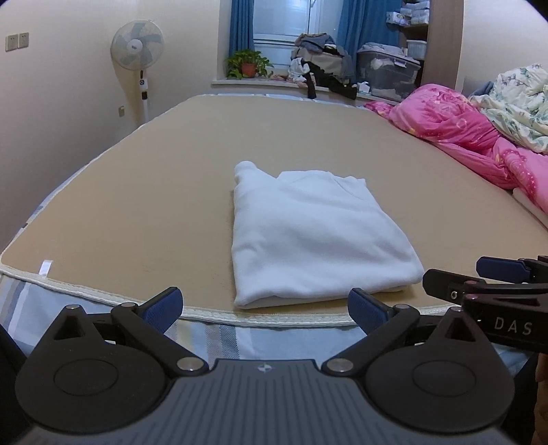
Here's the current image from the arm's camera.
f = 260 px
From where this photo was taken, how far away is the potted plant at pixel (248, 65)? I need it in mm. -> Approx. 1983 millimetres.
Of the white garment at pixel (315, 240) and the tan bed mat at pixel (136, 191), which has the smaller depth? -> The white garment.
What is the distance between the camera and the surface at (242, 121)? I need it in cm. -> Approx. 88 centimetres.
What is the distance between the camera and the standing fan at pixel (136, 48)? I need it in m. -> Approx. 1.33 metres.
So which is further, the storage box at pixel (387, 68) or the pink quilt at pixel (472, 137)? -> The storage box.
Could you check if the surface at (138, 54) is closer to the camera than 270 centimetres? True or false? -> True.
